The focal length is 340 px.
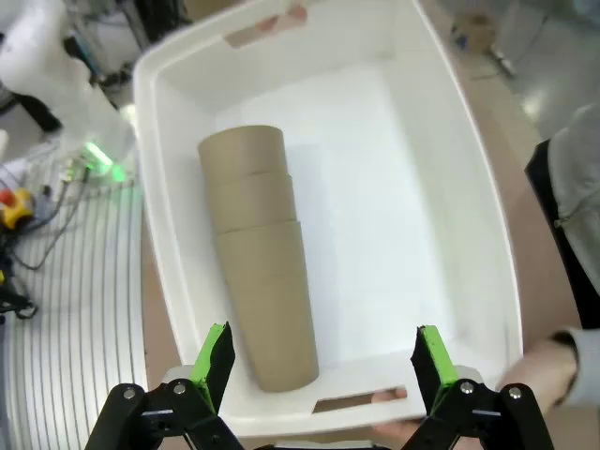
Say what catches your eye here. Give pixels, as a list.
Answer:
- basket (375, 216)

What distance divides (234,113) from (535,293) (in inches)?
17.61

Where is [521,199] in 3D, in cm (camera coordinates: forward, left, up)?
(43.2, -33.4, 5.7)

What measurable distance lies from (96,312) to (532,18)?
365.4 centimetres

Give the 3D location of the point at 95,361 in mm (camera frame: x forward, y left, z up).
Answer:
(516, 379, -230)

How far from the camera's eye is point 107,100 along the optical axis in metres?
0.607

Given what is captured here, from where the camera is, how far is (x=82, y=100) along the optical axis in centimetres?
53.5

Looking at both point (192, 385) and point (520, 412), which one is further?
point (192, 385)

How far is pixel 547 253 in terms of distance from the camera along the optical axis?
15.54 inches

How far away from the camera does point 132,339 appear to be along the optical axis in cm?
53.1

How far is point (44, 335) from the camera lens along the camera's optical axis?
1.771ft

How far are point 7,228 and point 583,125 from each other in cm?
119.2

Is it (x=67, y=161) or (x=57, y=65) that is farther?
(x=67, y=161)

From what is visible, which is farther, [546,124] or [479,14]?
[479,14]

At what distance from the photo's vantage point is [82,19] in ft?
5.129

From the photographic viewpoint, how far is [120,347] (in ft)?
1.726

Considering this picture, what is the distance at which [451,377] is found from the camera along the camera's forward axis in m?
0.095

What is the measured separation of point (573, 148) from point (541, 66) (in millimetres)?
2277
